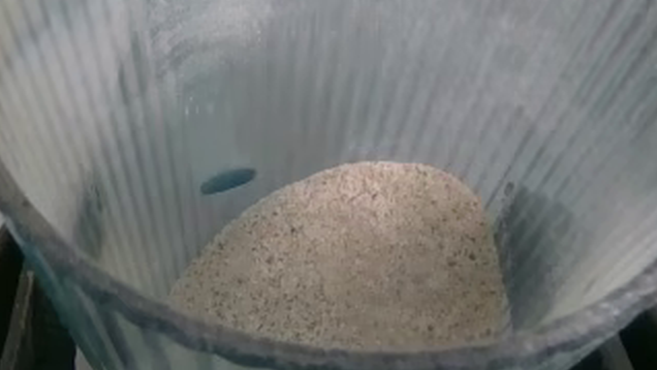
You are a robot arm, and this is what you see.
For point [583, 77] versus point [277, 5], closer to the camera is point [583, 77].
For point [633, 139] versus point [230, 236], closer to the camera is point [633, 139].
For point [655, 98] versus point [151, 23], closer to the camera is point [655, 98].
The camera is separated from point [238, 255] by 16.6 cm.
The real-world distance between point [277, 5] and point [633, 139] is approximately 6.8 cm.
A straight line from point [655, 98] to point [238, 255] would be 10.0 cm long.
